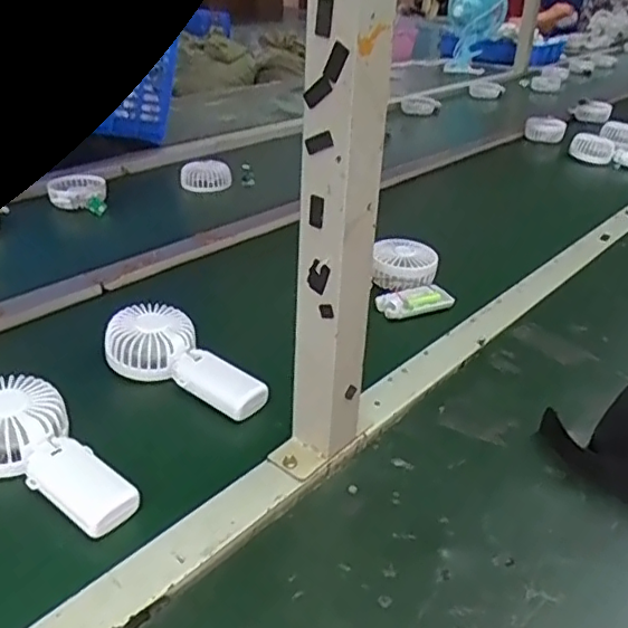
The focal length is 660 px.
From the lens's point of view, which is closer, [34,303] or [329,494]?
[329,494]

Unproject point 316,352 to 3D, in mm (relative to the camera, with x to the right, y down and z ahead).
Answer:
(2, 29, 503)

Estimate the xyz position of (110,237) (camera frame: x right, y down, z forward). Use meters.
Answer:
(-0.347, -0.130, 1.118)

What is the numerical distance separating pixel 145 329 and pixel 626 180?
109.6 centimetres

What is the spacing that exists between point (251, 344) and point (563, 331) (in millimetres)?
384

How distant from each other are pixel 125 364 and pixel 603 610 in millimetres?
451

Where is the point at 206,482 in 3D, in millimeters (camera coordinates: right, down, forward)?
(-96, 149, 584)

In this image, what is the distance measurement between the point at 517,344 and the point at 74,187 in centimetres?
72.3

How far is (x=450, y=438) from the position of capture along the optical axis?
583 mm

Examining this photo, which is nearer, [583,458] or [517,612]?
[517,612]

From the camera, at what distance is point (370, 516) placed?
503 millimetres

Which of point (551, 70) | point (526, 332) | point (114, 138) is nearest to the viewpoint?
point (526, 332)

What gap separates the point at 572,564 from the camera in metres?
0.466

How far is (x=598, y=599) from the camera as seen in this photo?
445 mm

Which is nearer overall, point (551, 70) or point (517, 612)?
point (517, 612)

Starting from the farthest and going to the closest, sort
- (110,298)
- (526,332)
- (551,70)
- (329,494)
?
(551,70) → (110,298) → (526,332) → (329,494)

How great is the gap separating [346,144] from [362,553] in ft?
0.935

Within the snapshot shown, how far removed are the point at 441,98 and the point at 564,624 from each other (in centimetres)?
156.0

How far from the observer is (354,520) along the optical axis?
50.1 centimetres

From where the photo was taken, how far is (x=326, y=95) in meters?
0.415

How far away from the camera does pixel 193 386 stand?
2.004ft

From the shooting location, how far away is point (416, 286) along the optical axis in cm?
82.1

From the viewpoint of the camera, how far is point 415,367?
2.211 feet
